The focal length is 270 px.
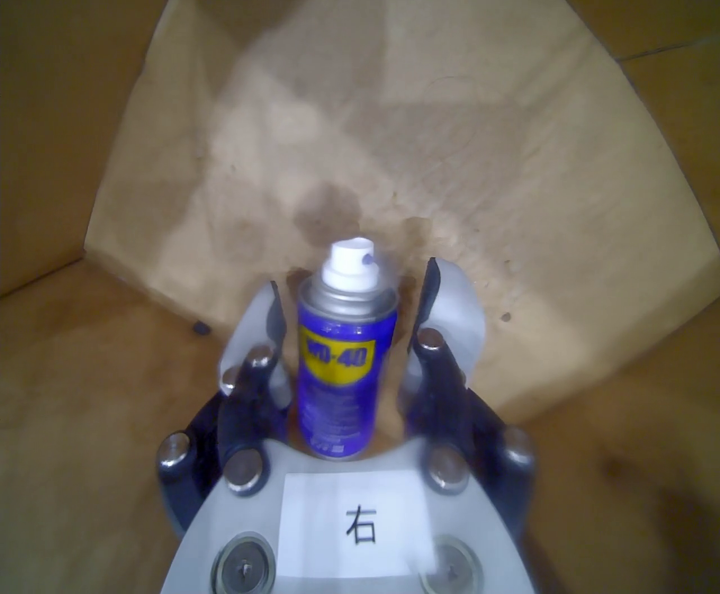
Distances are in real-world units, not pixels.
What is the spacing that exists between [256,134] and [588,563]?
0.830ft

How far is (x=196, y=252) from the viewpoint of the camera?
13.9 centimetres

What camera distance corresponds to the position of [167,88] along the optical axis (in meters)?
0.104

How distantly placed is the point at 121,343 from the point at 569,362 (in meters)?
0.244

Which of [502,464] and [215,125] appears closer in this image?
[502,464]

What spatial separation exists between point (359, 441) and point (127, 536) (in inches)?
3.46

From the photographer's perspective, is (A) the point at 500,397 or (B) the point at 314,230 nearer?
(B) the point at 314,230

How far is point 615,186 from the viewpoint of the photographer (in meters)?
0.110

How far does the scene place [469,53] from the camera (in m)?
0.092

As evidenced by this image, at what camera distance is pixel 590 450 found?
0.148m

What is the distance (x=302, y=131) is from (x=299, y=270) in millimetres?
64

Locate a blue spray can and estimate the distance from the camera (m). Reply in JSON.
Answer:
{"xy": [346, 360], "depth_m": 0.095}

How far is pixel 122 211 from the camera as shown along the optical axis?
5.13 inches

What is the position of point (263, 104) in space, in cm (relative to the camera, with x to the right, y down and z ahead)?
(-3.6, -7.3, 10.5)

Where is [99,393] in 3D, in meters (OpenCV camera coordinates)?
(-0.102, 0.042, 0.104)

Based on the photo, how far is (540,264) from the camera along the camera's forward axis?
0.427 feet

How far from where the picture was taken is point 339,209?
124 millimetres

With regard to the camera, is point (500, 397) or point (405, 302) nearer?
point (405, 302)
